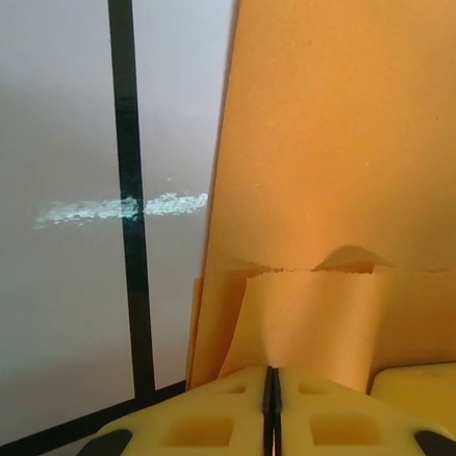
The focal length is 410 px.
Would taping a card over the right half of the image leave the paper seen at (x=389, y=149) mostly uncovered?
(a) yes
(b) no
b
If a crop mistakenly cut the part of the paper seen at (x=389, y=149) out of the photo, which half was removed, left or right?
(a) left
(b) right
b
